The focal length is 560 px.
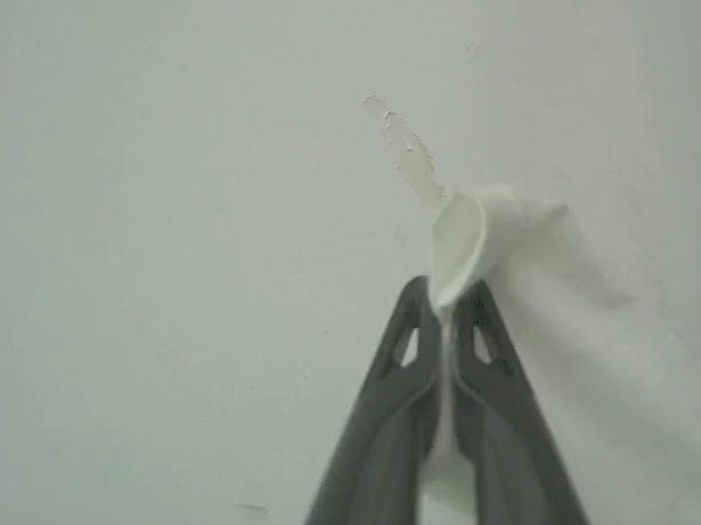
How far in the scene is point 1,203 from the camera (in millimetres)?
346

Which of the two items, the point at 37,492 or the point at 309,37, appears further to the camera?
the point at 309,37

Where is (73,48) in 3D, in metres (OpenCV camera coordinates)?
(-0.167, -0.131, 0.367)

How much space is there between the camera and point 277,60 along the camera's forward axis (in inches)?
14.76

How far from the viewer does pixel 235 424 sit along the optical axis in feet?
1.057

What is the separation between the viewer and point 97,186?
34.8 centimetres

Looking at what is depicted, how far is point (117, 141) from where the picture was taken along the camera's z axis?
0.356 metres

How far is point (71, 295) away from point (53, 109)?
11.3 cm

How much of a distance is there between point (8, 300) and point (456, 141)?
0.880ft

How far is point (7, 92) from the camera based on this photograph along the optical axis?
0.361 m

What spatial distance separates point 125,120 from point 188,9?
0.085 meters

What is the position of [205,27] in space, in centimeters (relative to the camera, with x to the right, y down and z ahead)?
(-9.3, -15.2, 37.6)

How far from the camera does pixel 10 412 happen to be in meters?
0.323

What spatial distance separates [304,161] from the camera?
0.361m

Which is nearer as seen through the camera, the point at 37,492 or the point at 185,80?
the point at 37,492

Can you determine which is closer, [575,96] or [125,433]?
[125,433]

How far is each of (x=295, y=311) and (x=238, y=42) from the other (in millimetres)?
180

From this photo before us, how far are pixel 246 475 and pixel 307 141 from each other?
0.194m

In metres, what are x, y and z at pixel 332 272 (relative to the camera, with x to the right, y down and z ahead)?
(-0.010, 0.006, 0.349)

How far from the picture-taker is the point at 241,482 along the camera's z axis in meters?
0.317

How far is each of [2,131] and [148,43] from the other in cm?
9.5
